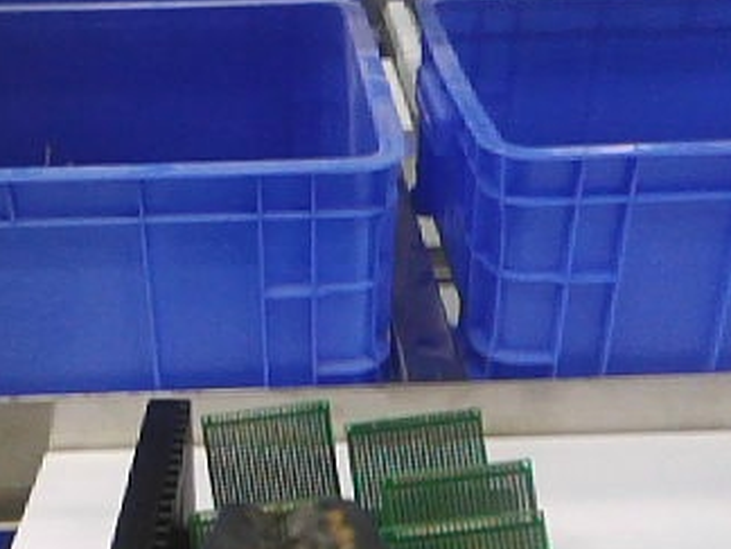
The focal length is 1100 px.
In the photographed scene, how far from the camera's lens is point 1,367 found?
0.631 meters

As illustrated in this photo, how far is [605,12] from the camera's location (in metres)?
0.882

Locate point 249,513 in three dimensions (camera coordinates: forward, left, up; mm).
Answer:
(119, 13, -26)

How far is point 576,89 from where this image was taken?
0.905 meters

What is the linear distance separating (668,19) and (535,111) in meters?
0.119

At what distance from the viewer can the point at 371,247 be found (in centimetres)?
61.7

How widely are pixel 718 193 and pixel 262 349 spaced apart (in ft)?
0.870

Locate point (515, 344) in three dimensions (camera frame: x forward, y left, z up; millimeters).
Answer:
(661, -88, -42)

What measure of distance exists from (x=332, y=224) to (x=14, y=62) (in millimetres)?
385

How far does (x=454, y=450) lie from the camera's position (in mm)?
481

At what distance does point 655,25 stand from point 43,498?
1.926ft

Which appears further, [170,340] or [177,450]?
[170,340]

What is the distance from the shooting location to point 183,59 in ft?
2.841

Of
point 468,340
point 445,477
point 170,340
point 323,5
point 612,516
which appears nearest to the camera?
point 445,477

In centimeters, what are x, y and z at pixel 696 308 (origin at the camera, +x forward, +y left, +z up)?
(65.8, -19.0, -2.0)

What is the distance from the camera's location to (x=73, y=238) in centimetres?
59.3

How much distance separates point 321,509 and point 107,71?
79.0cm

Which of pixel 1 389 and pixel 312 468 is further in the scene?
pixel 1 389

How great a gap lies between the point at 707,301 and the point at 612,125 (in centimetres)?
29.7

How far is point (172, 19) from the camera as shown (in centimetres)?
85.2

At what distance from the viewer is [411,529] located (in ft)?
1.405

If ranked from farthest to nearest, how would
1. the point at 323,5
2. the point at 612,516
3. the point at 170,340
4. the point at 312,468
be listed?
the point at 323,5
the point at 170,340
the point at 612,516
the point at 312,468

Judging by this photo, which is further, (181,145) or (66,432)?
(181,145)
